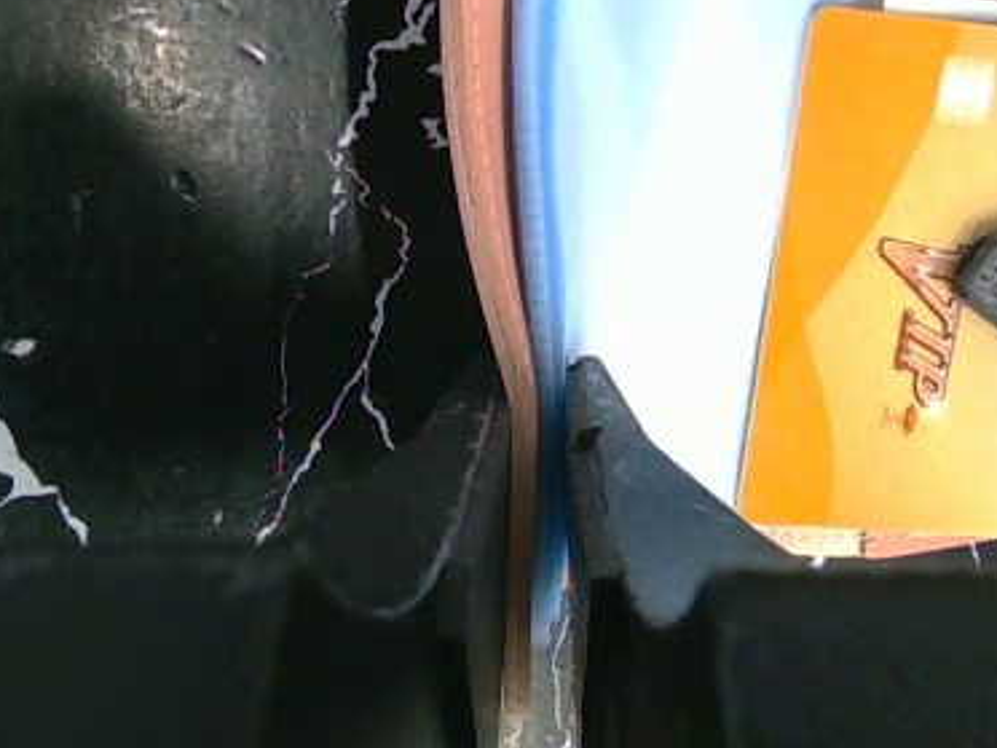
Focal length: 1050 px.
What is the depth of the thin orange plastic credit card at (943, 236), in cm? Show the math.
Real size ~ 8.4 cm
Edges: (898, 530), (977, 24)
Apparent size = sqrt((977 - 898)**2 + (530 - 24)**2) = 512 px
Distance from the camera = focal length * real size / apparent size = 1050 * 8.4 / 512 = 17.2 cm
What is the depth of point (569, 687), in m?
0.173
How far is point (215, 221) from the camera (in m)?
0.127
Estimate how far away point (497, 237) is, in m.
0.128
